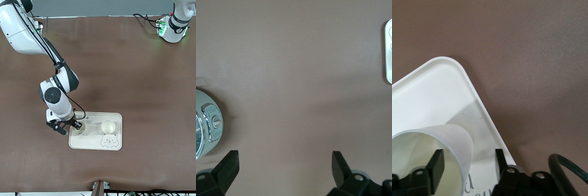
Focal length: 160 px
how far away is the wall at <454, 144> from the camera in this shot
Answer:
roughly 0.137 m
what is distance of the point at <452, 14> to the camera
Answer:
roughly 0.201 m
Camera distance of the point at <438, 26>?
Answer:
roughly 0.203 m
Is the point at <418, 177> at a shallower depth than the point at <430, 86>? Answer yes or no.
Answer:
yes
